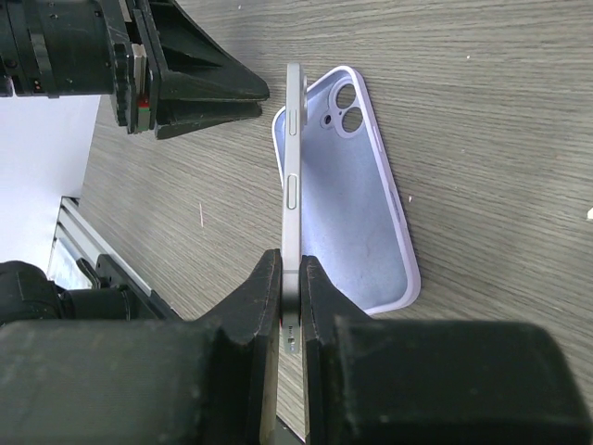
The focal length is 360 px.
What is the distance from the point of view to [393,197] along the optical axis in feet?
0.663

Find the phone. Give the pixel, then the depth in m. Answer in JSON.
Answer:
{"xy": [295, 158], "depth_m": 0.155}

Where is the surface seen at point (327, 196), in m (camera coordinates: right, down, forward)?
(0.019, -0.017, 0.238)

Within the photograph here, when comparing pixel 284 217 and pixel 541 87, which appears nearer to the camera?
pixel 284 217

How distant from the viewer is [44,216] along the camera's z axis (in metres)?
0.592

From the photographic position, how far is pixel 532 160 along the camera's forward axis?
163mm

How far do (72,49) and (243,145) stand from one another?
13.1 centimetres

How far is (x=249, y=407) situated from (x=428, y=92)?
0.188 m

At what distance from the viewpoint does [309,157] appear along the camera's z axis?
0.817 feet

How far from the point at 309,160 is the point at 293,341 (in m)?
0.152

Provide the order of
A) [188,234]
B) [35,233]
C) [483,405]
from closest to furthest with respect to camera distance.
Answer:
[483,405]
[188,234]
[35,233]

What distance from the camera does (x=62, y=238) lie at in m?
0.586

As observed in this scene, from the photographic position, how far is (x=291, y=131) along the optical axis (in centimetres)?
16.3

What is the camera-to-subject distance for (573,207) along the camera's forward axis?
0.500 feet

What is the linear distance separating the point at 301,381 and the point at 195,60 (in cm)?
22.4

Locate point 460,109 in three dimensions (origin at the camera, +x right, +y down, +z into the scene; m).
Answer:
(0.084, -0.058, 0.186)

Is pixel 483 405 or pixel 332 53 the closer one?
pixel 483 405

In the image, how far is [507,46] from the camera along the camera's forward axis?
174mm
